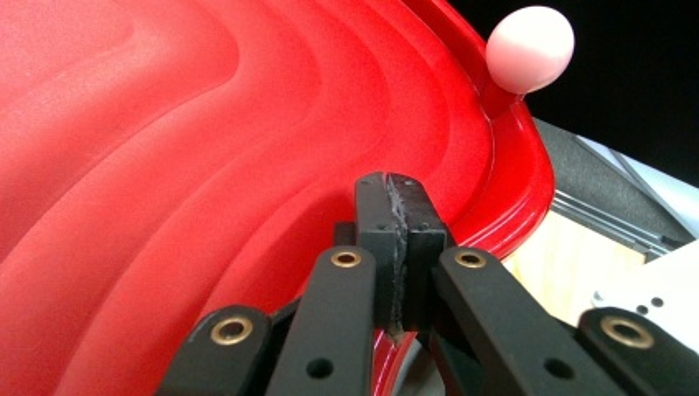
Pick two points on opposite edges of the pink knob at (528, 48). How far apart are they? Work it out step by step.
Real size ≈ 3.1 cm
Opposite edges: (501, 21), (557, 77)
Size in pixels = √((557 − 501)² + (77 − 21)²) = 79 px
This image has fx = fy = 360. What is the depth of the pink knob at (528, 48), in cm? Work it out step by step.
Depth = focal length × real size ÷ size in pixels = 360 × 3.1 ÷ 79 = 14.1 cm
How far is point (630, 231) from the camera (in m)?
1.191
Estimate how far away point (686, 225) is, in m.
1.193
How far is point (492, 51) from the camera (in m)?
0.141
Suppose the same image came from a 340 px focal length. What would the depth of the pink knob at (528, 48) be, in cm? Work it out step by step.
Depth = focal length × real size ÷ size in pixels = 340 × 3.1 ÷ 79 = 13.3 cm
